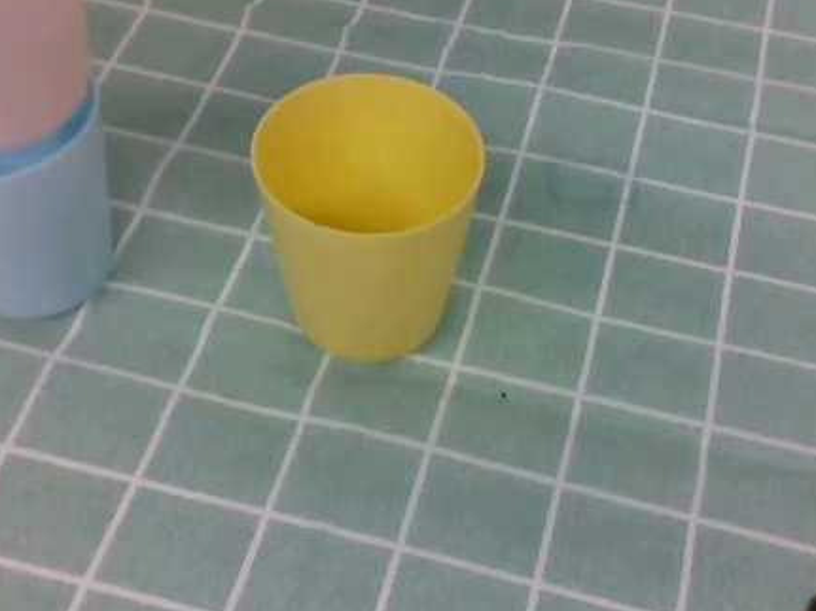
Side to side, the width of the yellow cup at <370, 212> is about 6.7 cm.
